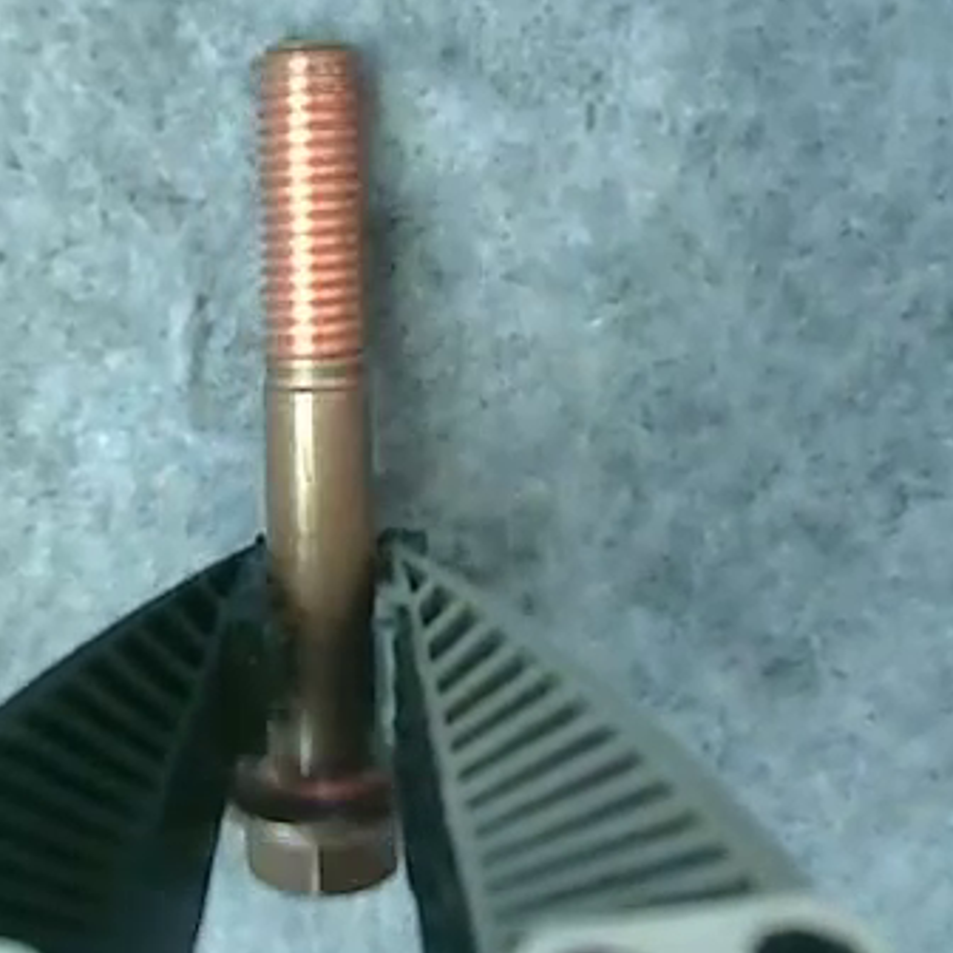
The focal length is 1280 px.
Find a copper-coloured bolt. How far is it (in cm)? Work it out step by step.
Pixel: (310, 89)
Endpoints: (320, 46), (320, 892)
Span in the image = 892 - 46 = 846 px
Actual span ≈ 7.6 cm
Distance from the camera = focal length × actual span / span in the image = 1280 × 7.6 / 846 = 11.5 cm
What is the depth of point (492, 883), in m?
0.078
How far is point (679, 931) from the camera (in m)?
0.072
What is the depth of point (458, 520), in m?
0.137
